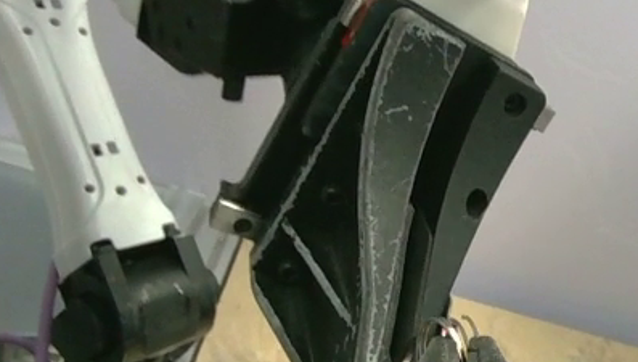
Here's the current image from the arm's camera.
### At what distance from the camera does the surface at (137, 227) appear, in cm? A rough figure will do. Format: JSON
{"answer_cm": 48}

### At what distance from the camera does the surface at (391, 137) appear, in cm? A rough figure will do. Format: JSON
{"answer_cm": 20}

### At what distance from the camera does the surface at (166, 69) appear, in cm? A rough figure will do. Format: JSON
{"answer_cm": 74}

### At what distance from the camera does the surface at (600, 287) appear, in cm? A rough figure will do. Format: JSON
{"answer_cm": 79}

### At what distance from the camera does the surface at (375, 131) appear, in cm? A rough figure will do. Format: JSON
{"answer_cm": 20}

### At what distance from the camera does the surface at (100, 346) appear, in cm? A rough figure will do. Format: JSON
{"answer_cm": 45}

